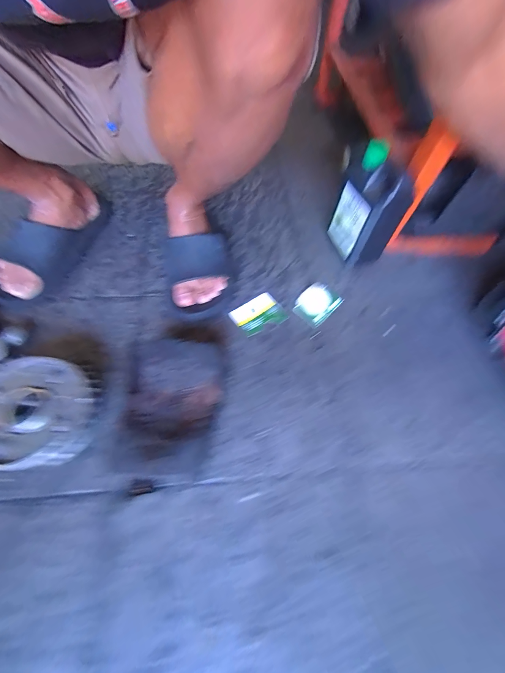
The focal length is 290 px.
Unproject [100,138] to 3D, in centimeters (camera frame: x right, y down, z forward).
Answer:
(-21.4, -27.8, 40.8)

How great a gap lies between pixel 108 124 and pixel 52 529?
0.510 meters

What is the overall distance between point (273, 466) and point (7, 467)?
0.978ft

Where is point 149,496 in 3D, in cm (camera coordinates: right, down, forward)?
(-12.6, 19.6, 35.4)

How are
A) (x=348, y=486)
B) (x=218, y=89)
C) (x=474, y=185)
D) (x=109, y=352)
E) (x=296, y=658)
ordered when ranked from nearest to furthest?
(x=218, y=89), (x=296, y=658), (x=348, y=486), (x=109, y=352), (x=474, y=185)

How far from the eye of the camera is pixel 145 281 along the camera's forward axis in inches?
20.40

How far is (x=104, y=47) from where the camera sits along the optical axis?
29.7 centimetres

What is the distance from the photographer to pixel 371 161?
1.531 ft

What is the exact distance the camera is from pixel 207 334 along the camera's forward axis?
46.7cm

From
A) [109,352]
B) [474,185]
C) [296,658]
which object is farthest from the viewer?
[474,185]

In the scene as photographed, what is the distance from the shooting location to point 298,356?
466mm

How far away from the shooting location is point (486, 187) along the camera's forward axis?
1.639 ft

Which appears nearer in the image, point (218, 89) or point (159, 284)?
point (218, 89)

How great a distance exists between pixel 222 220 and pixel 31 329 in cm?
40.5

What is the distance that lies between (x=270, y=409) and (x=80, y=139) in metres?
0.454

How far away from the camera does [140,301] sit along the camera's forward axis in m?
0.502

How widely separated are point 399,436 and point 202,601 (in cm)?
31.3

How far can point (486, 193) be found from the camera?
51.2cm

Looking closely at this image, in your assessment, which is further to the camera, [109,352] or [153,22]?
[109,352]

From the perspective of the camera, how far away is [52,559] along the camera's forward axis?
0.314 meters

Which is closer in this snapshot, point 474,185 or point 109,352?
point 109,352

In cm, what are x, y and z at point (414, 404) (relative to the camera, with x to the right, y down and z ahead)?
(23.8, 10.0, 42.6)

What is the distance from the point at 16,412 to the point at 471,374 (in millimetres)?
607
